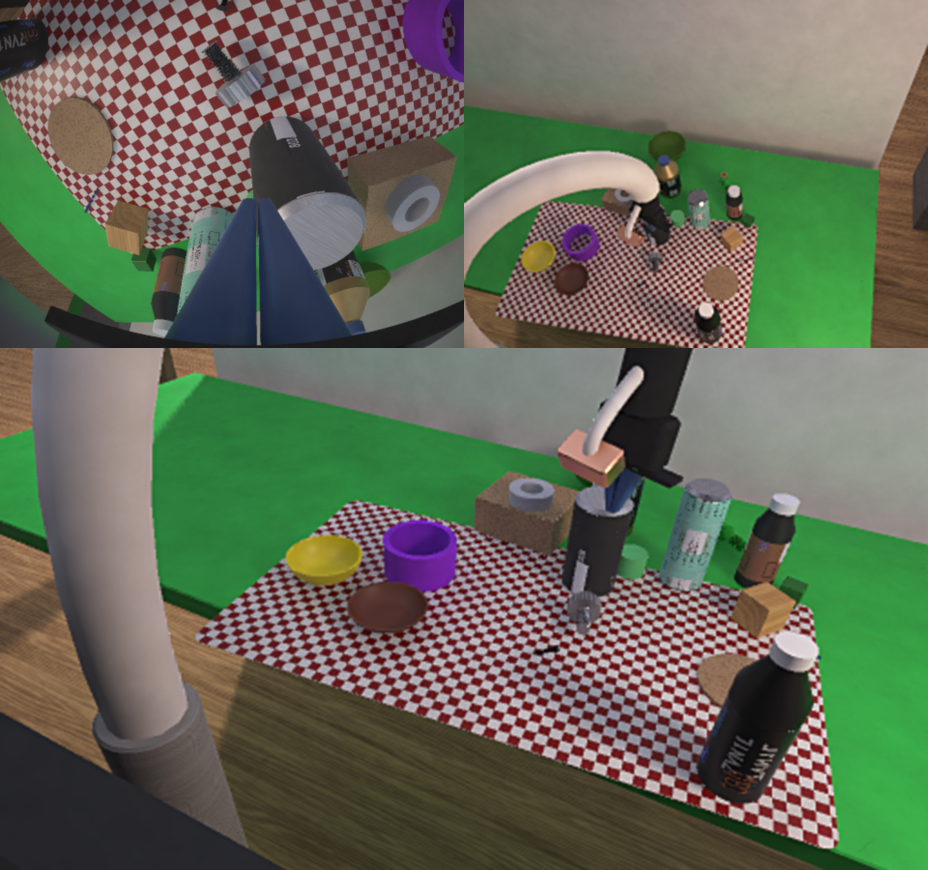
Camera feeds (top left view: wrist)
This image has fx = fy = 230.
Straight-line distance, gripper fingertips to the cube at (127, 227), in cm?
20.0 cm

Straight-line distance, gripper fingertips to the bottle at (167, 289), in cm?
22.4 cm

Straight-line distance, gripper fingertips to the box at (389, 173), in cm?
16.9 cm

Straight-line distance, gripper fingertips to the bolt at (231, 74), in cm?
11.6 cm

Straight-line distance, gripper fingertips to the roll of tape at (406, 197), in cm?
16.5 cm

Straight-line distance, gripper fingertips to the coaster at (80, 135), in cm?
22.1 cm

